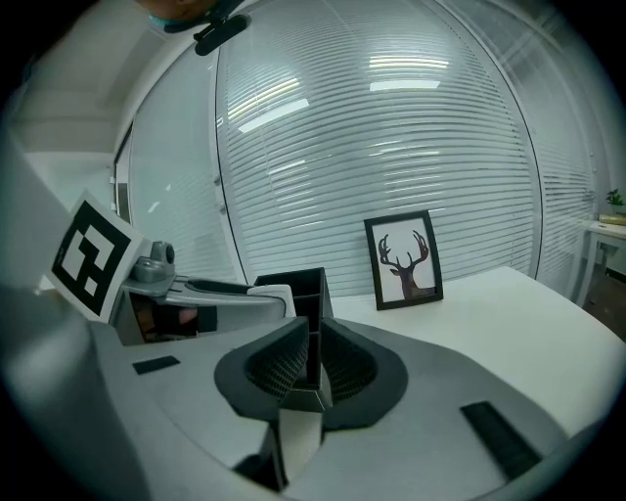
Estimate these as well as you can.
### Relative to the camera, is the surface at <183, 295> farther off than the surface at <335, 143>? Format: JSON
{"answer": false}

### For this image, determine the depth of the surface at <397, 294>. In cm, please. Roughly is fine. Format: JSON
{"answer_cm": 30}

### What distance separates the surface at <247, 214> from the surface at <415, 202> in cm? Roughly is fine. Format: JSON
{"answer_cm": 47}

